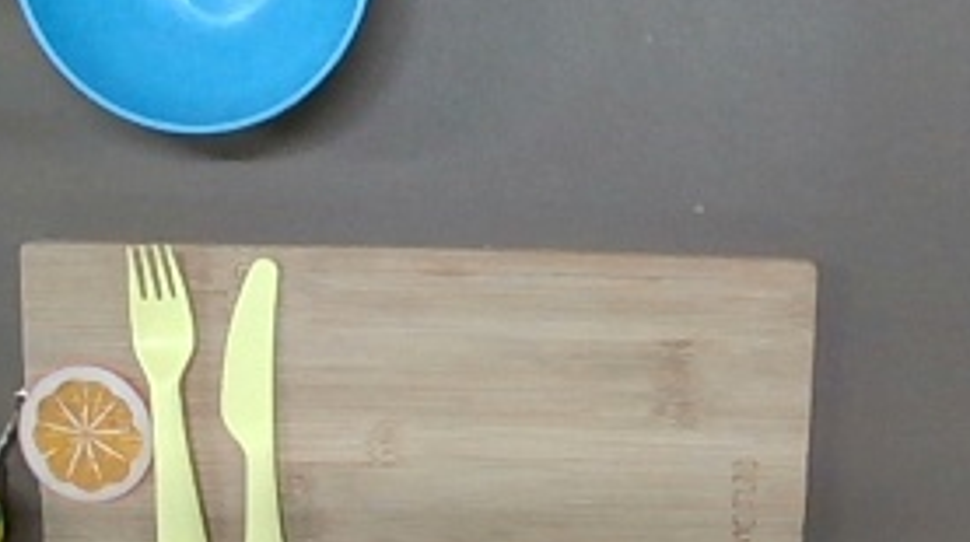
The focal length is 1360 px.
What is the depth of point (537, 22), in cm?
55.3
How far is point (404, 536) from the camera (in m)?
0.575
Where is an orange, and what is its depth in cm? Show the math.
Position in the image: (89, 438)
Edge pixels: (84, 365), (84, 498)
Size in the image = 498 - 365 = 133 px
Real size: about 5.6 cm
Depth = focal length * real size / size in the image = 1360 * 5.6 / 133 = 57.3 cm
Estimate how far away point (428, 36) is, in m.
0.554
